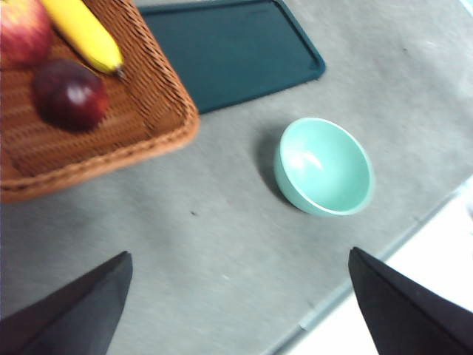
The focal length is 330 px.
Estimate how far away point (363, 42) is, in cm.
60.8
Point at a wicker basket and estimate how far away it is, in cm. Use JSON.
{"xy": [147, 110], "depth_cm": 36.3}
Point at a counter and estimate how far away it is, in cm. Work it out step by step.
Location: (221, 244)
Edges: (203, 115), (331, 291)
Size in the image = √((331 − 203)² + (291 − 115)²) = 218 px
Real size ≈ 25.6 cm
Distance from the camera = focal length × real size / size in the image = 330 × 25.6 / 218 = 38.8 cm
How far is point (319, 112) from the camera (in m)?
0.494
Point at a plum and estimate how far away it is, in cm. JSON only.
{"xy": [69, 94], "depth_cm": 28.8}
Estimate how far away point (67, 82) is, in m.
0.288
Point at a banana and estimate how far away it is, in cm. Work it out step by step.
Location: (83, 32)
Edges: (71, 46), (99, 21)
Size in the image = √((99 − 71)² + (46 − 21)²) = 38 px
Real size ≈ 3.8 cm
Distance from the camera = focal length × real size / size in the image = 330 × 3.8 / 38 = 33.0 cm
